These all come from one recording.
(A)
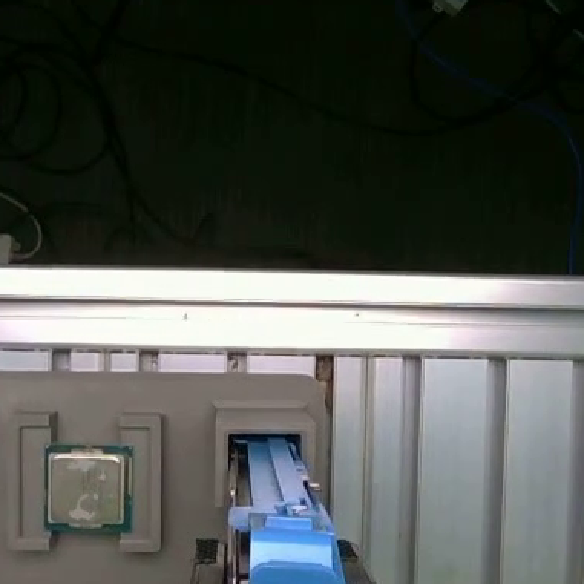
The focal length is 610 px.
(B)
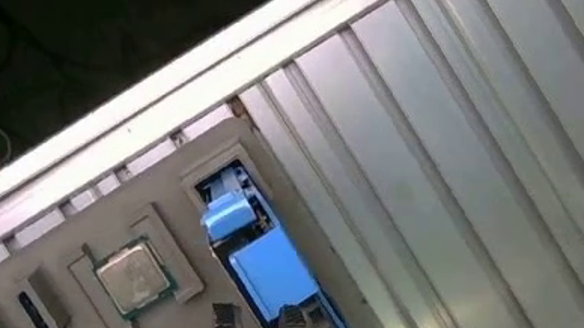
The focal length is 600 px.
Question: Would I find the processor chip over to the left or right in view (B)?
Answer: left

